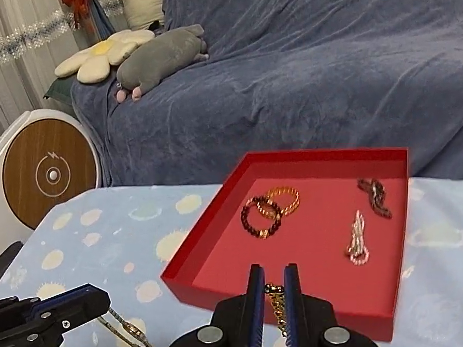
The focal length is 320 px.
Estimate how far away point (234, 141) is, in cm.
100.3
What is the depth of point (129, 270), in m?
0.411
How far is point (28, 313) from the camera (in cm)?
15.4
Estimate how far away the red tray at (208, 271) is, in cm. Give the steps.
Real span ≈ 24.6 cm
Edges: (199, 218), (403, 246)
Span in pixels = sqrt((403 - 199)^2 + (246 - 218)^2) = 206 px
Distance from the camera = focal length * real span / span in pixels = 320 * 24.6 / 206 = 38.2 cm
